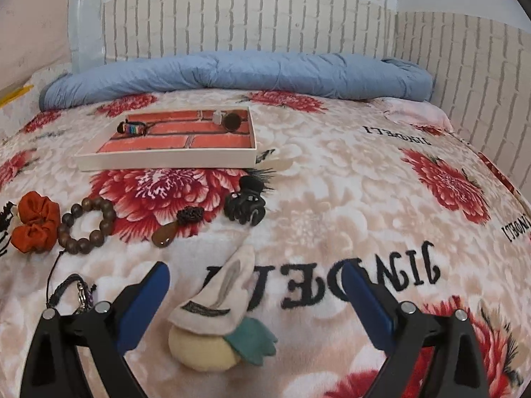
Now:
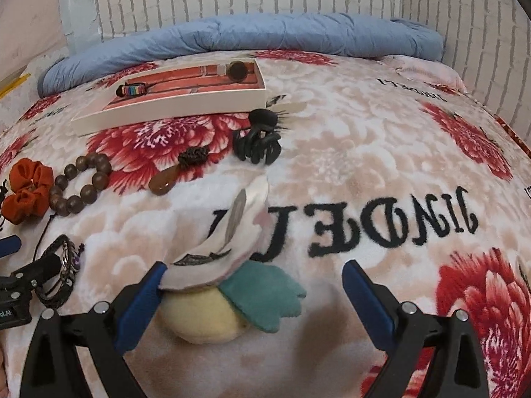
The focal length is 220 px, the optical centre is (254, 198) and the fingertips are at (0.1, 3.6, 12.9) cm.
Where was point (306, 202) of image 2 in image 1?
[283, 262]
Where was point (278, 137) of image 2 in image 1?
[263, 203]
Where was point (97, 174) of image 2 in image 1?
[104, 221]
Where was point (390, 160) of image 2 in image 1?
[362, 221]
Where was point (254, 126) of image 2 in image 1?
[243, 192]
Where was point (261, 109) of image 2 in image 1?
[250, 171]
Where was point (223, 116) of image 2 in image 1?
[216, 171]
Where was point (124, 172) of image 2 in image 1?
[128, 221]
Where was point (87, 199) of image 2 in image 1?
[96, 243]
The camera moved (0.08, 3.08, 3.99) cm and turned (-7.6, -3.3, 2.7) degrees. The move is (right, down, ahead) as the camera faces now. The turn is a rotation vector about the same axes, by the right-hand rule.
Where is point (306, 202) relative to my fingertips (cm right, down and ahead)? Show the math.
In image 1: (283, 262)
Lens distortion: too large to triangulate
Depth ~ 17.4 cm
Right of the camera = (x - centre x) * depth / focal length = (306 - 254) * 17.4 / 220 = 4.1 cm
Down from the camera = (y - centre y) * depth / focal length = (202 - 198) * 17.4 / 220 = 0.3 cm
Offset = (right, down, depth) - fingertips = (4.1, 0.3, 17.4) - (0.1, 3.6, 12.9) = (4.0, -3.3, 4.5) cm
Between the fingers? no
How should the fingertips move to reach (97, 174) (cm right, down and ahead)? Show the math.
In image 1: (104, 221)
Lens distortion: too large to triangulate
Depth ~ 18.5 cm
Right of the camera ~ -16.4 cm
Down from the camera ~ -2.6 cm
Offset = (right, down, depth) - fingertips = (-16.4, -2.6, 18.5) - (0.1, 3.6, 12.9) = (-16.5, -6.2, 5.6) cm
Between the fingers? no
